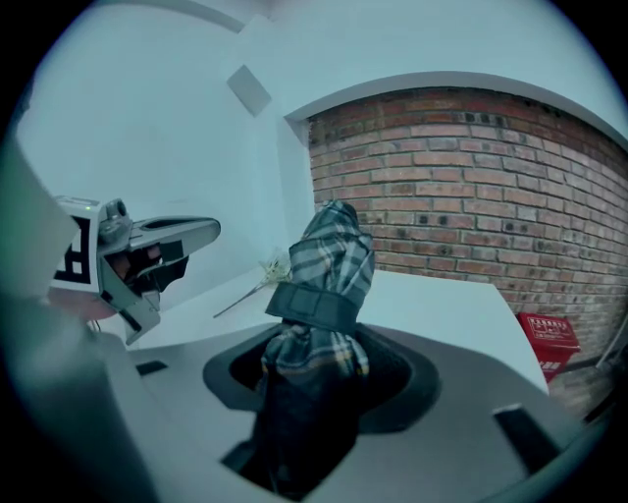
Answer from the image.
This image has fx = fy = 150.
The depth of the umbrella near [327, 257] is 9.4 centimeters.
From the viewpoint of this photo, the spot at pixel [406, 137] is 45.3 centimeters away.
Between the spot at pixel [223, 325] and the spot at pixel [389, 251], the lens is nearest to the spot at pixel [223, 325].
